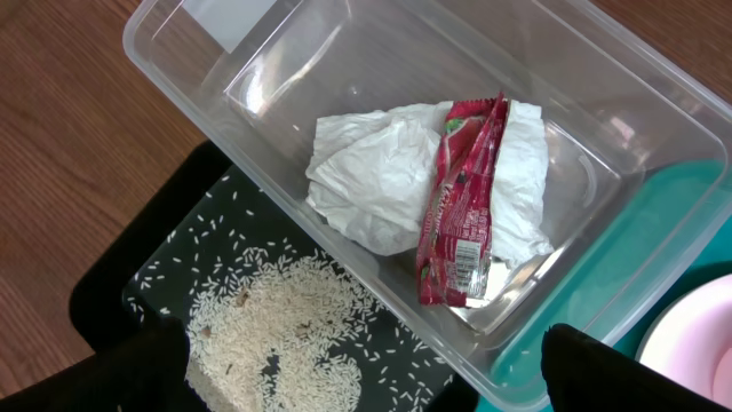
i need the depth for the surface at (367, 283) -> 19.8 centimeters
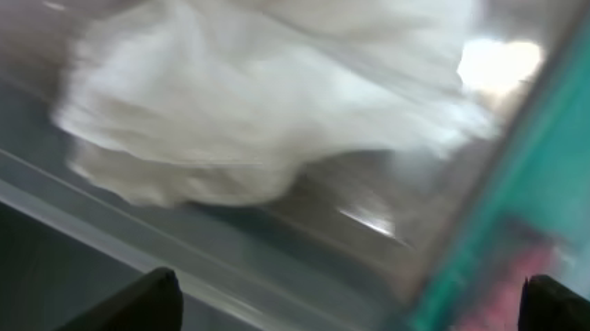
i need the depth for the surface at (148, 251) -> 15.2 centimeters
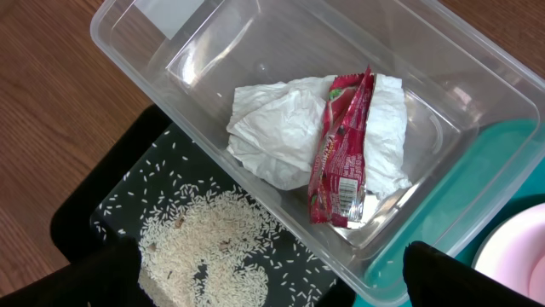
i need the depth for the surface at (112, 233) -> 31.3 centimeters
